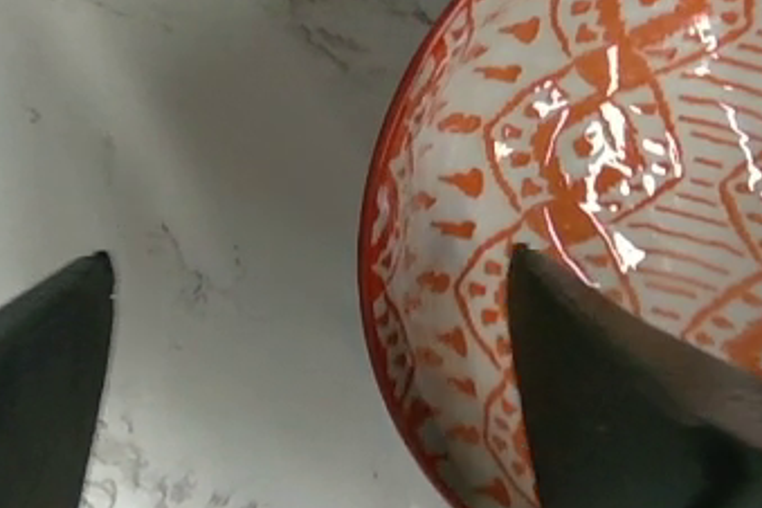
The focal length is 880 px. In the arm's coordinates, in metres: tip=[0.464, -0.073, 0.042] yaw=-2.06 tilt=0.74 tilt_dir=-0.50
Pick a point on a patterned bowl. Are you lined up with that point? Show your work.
Patterned bowl: pixel (727, 86)
Spot straight below the gripper: (308, 234)
Gap right in the picture ≈ 0.079 m
Gap up in the picture ≈ 0.031 m
Picture right, in the arm's axes = (cos(yaw), sin(yaw)) = (cos(-2.06), sin(-2.06)) = (-0.470, -0.883)
Picture up, in the arm's axes = (-sin(yaw), cos(yaw)) = (0.883, -0.470)
Move = gap right × picture right + gap up × picture up = 0.079 × (-0.470, -0.883) + 0.031 × (0.883, -0.470) = (-0.010, -0.084) m
New position = tip + move = (0.464, -0.073) + (-0.010, -0.084) = (0.454, -0.157) m
Distance to move = √((-0.010)² + (-0.084)²) = 0.085 m
Lined up (within 0.02 m)? 0.085 ≥ 0.02, so no
